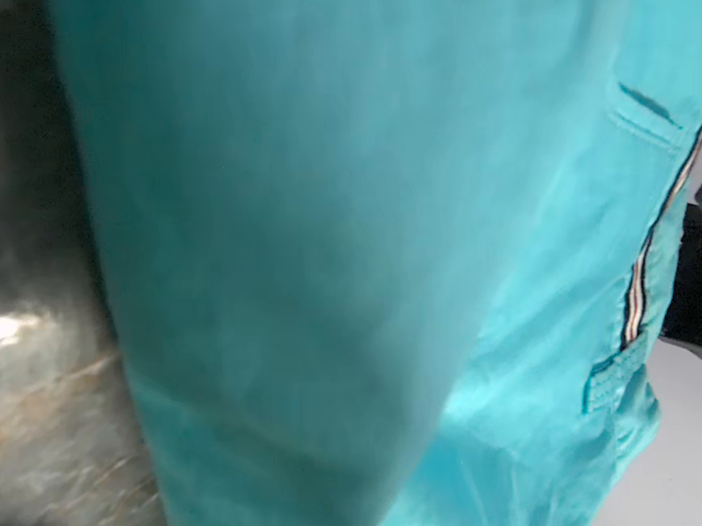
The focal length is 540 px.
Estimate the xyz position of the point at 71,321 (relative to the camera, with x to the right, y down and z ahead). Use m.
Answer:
(-0.039, 0.008, 0.070)

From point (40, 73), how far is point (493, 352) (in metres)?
0.124

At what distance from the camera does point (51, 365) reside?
0.070 metres

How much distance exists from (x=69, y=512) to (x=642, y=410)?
23.1 cm

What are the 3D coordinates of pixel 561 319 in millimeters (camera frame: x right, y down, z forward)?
(59, 16, 166)

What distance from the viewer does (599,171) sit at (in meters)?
0.150

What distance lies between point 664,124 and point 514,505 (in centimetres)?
11.4

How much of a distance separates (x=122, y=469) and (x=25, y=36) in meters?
0.069

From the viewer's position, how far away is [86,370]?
0.075m

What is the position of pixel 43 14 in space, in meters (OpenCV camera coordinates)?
(-0.032, -0.024, 0.053)

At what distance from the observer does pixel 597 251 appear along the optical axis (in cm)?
16.4

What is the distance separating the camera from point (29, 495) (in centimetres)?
7.5

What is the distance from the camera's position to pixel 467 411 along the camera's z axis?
150 mm

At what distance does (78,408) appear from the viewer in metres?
0.077

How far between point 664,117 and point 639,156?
0.012 m

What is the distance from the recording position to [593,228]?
15.8 centimetres

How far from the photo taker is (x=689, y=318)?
0.259 m
